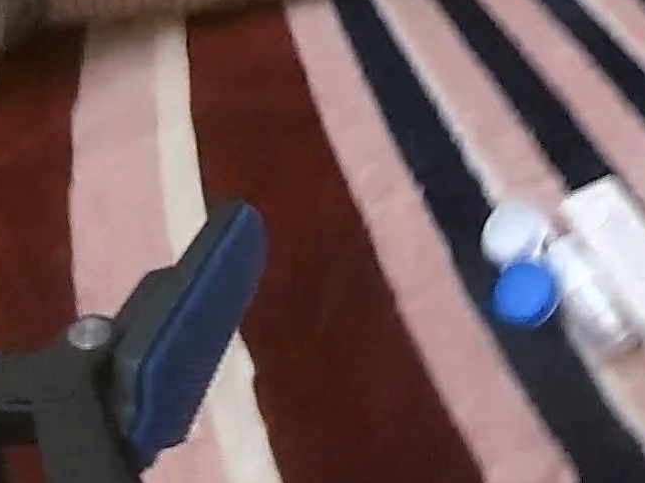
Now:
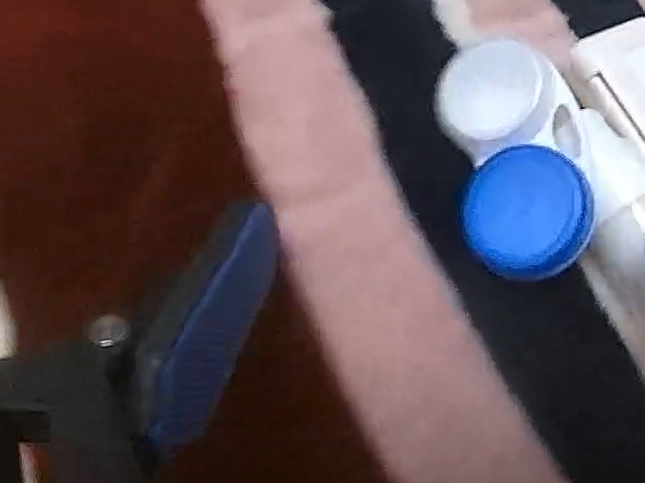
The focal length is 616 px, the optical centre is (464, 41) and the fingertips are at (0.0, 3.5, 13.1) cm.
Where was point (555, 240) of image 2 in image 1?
[537, 307]
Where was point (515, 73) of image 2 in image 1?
[520, 222]
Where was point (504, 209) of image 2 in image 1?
[513, 294]
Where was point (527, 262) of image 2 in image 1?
[524, 318]
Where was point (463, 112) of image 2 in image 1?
[493, 245]
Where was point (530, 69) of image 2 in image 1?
[528, 219]
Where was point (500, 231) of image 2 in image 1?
[510, 304]
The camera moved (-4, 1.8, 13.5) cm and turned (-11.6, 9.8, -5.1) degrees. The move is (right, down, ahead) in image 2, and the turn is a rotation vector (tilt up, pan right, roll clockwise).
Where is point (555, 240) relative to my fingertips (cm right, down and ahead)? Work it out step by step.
Match in image 1: (537, 307)
Lens distortion: noticeable, but triangulation still works here
Without the rotation = (537, 307) rotated by (11.6, -9.8, 5.1) degrees = (413, 169)
Shift in x = 413 − 555 = -142 px
Pixels from centre = 413 − 464 = -51 px
Depth = (focal length × move right − pixels from centre × move ahead) / shift = (616 × (-4) − (-51) × 13.5) / (-142) = (-2464 − (-688.5)) / (-142) = -1775.5 / (-142) = 12.5 cm
Right of the camera ≈ 1.9 cm
Down from the camera ≈ 4.2 cm
From the fingertips = (right, down, depth) − fingertips = (1.9, 4.2, 12.5) − (0.0, 3.5, 13.1) = (1.9, 0.7, -0.6) cm
Would closing now pinch that exact spot? yes
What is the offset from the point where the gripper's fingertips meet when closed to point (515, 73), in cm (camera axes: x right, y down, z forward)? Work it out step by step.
Match in image 1: (520, 222)
Lens distortion: small
Without the rotation = (520, 222) rotated by (11.6, -9.8, 5.1) degrees = (404, 92)
Shift in x = 404 − 515 = -111 px
Pixels from centre = 404 − 464 = -60 px
Depth = (focal length × move right − pixels from centre × move ahead) / shift = (616 × (-4) − (-60) × 13.5) / (-111) = (-2464 − (-810)) / (-111) = -1654 / (-111) = 14.9 cm
Right of the camera = (x − centre x) × depth / focal length = (515 − 464) × 14.9 / 616 = 1.2 cm
Down from the camera = (y − centre y) × depth / focal length = (73 − 41) × 14.9 / 616 = 0.8 cm
From the fingertips = (right, down, depth) − fingertips = (1.2, 0.8, 14.9) − (0.0, 3.5, 13.1) = (1.2, -2.7, 1.8) cm
Would closing now pinch that exact spot? no
